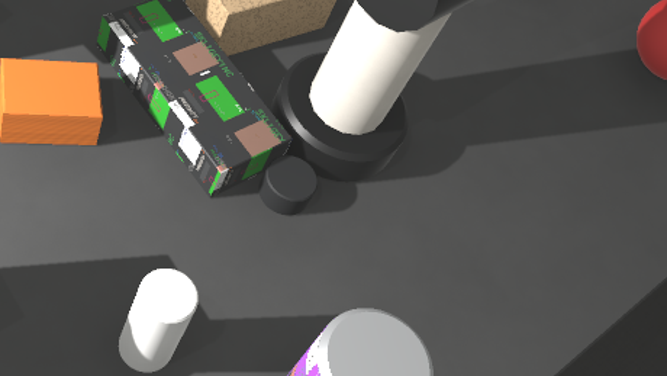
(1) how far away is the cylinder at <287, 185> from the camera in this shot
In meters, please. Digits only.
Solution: 0.696
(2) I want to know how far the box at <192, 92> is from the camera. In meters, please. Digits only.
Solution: 0.696
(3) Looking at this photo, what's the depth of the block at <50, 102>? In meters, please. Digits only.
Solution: 0.648
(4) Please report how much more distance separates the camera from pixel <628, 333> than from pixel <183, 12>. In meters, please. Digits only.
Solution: 0.817
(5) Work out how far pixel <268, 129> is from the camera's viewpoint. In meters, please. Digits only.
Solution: 0.701
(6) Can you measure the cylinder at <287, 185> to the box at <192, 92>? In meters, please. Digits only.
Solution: 0.094
